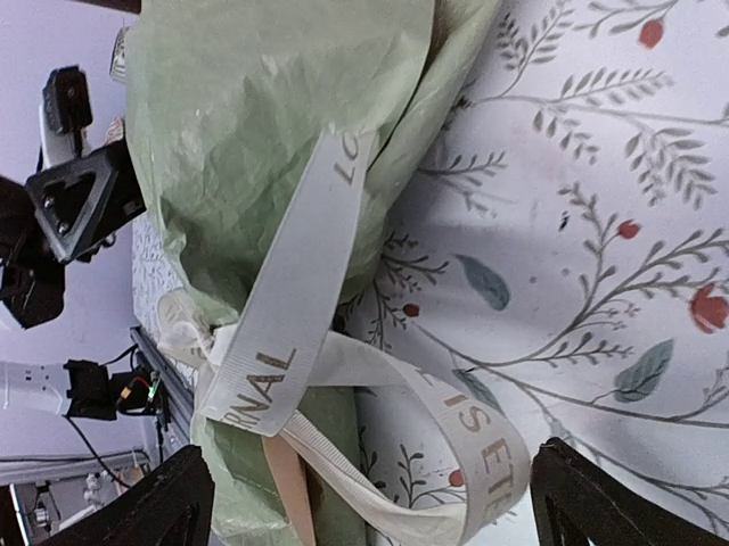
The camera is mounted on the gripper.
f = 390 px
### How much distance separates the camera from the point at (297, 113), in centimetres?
11.4 centimetres, roughly.

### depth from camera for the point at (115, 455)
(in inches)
It's about 27.1 inches away.

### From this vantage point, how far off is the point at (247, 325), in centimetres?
It's about 9.0 centimetres away.

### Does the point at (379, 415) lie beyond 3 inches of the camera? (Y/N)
Y

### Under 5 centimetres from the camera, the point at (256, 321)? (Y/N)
N

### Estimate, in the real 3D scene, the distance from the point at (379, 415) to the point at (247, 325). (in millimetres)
The distance is about 98 millimetres.

